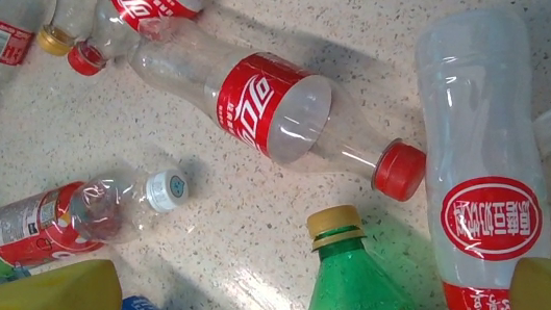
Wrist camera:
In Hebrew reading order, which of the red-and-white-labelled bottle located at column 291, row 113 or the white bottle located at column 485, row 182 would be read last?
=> the red-and-white-labelled bottle
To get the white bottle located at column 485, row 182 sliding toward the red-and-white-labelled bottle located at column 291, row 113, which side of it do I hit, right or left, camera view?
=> right
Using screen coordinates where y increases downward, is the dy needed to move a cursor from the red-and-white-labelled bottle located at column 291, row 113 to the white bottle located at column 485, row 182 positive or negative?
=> positive
